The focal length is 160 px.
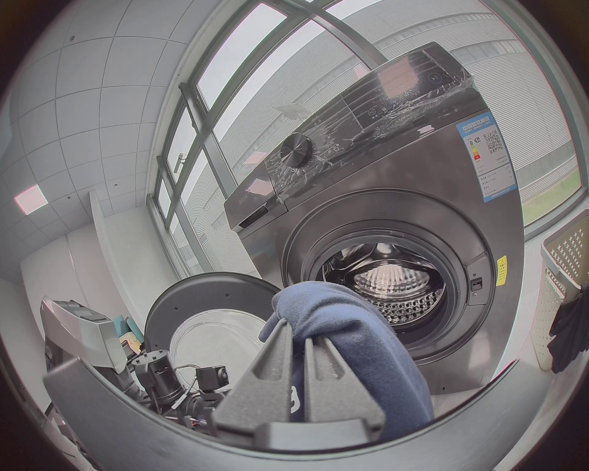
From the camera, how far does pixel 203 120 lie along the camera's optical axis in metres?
1.36

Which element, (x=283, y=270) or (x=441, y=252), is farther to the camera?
(x=283, y=270)

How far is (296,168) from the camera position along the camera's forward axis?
0.861 ft

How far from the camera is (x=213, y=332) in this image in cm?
29.9

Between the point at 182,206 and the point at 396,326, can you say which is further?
the point at 182,206

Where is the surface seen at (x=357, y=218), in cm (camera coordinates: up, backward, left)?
(2.9, -25.5, -10.2)

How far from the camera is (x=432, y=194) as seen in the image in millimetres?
174

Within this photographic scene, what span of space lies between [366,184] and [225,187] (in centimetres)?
141.0

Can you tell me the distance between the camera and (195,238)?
7.706 feet

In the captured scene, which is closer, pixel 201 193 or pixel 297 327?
pixel 297 327

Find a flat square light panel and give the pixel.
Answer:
[30, 199]

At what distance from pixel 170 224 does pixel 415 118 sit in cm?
396.6

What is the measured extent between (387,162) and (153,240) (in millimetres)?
4253

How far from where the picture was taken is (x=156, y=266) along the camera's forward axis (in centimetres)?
273.3

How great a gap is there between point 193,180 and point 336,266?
2.20 m

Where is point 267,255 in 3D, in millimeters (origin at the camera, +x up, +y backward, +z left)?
(-51, -401, 71)

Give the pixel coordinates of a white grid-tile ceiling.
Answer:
(93, 79)

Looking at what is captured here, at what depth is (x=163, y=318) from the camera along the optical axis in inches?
10.87

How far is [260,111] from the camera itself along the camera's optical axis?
1.08 m
